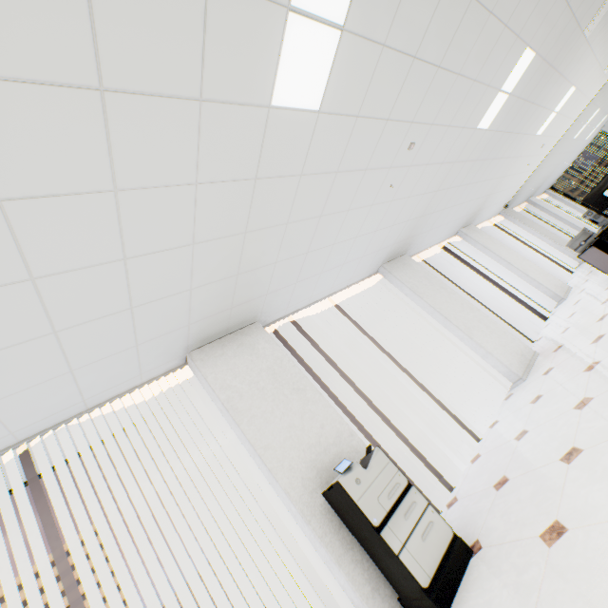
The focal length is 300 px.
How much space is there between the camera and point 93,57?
1.32 m

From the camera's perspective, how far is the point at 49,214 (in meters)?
1.60

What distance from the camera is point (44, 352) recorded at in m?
2.15

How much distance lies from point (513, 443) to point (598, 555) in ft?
6.49

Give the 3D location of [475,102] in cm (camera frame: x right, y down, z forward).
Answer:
(225, -264, 398)

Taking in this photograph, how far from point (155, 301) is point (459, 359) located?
5.05 m

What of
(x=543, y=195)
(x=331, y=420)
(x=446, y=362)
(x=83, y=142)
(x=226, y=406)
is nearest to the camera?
(x=83, y=142)

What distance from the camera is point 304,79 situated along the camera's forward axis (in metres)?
2.07

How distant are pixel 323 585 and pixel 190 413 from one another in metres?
2.29

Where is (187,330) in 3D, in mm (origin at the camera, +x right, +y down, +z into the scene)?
(-1190, 267, 3109)

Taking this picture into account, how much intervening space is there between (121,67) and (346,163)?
2.07 m

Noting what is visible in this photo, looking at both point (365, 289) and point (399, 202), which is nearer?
point (399, 202)

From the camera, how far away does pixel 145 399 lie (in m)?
3.47

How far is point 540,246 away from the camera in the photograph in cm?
1054

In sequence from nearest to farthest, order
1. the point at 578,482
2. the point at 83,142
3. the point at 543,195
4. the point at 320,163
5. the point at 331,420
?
the point at 83,142 → the point at 578,482 → the point at 320,163 → the point at 331,420 → the point at 543,195

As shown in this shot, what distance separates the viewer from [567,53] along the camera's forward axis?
501cm

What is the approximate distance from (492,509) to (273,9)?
394 cm

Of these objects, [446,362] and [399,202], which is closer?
[399,202]

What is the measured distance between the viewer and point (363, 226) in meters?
4.23

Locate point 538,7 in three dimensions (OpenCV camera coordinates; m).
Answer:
(2.66, -3.37, 3.45)

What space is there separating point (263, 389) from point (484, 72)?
453 cm

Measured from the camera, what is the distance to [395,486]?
2.55 m

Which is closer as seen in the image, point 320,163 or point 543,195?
point 320,163
